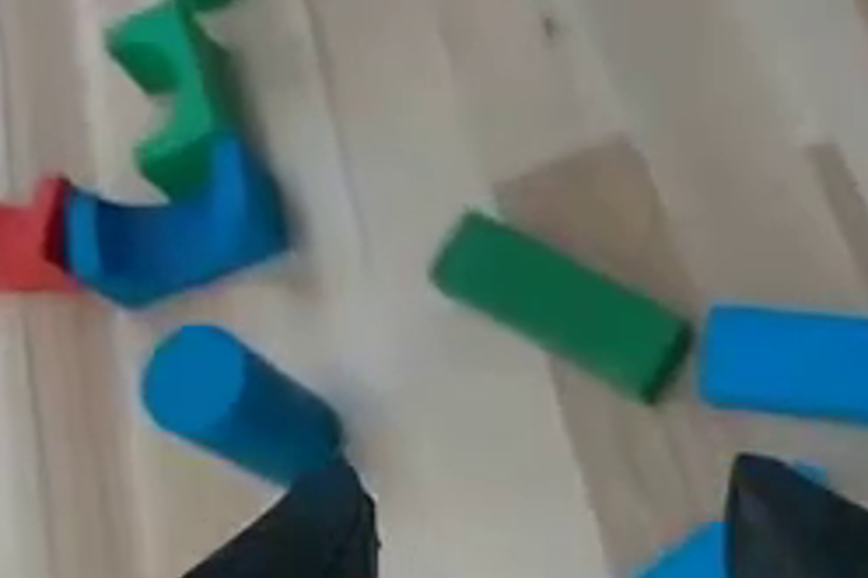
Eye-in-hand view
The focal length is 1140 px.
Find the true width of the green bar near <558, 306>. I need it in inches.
1.0 in
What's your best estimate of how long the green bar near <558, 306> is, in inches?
3.0 in
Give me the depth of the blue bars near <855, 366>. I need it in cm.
28.6 cm
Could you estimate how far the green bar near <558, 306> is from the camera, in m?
0.316 m
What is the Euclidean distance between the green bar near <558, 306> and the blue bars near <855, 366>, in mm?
80 mm
